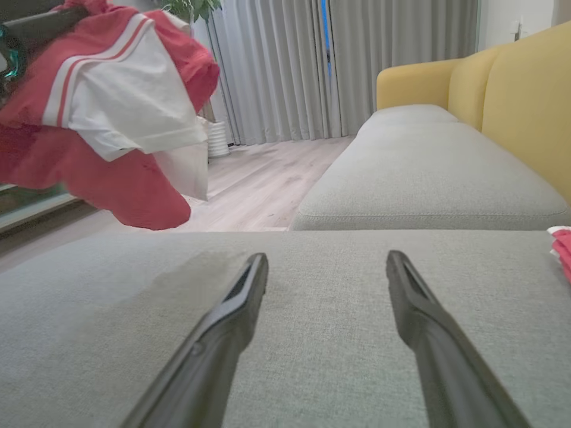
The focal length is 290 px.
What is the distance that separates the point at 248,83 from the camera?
3.828 m

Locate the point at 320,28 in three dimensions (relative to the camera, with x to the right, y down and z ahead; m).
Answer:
(0.394, -2.026, 3.317)

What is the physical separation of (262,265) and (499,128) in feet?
4.130

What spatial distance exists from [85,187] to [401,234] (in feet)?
1.180

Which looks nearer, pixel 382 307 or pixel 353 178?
pixel 382 307

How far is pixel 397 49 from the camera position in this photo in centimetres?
310.2

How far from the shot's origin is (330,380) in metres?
0.190

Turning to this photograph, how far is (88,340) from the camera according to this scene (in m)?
0.284

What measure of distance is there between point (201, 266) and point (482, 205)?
1.562 feet

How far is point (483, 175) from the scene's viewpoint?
1.916 ft

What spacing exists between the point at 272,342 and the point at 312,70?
12.215 feet

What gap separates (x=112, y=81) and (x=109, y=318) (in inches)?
8.91

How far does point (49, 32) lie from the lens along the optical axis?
287 millimetres

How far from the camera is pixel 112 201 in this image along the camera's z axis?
31.6 cm

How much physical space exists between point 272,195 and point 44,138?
1.589m

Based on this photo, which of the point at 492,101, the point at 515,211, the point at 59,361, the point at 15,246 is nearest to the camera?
the point at 59,361

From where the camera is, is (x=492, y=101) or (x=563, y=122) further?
(x=492, y=101)

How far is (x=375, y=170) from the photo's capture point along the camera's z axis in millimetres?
704

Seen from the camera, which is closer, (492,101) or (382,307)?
(382,307)

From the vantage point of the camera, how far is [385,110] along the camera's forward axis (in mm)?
2275

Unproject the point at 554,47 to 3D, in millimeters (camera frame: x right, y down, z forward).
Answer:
(649, -410, 644)

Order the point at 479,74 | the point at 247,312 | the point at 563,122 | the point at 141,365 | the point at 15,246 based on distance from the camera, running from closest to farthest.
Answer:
1. the point at 247,312
2. the point at 141,365
3. the point at 563,122
4. the point at 479,74
5. the point at 15,246

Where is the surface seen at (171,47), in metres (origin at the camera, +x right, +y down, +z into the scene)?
(-0.114, -0.167, 0.320)
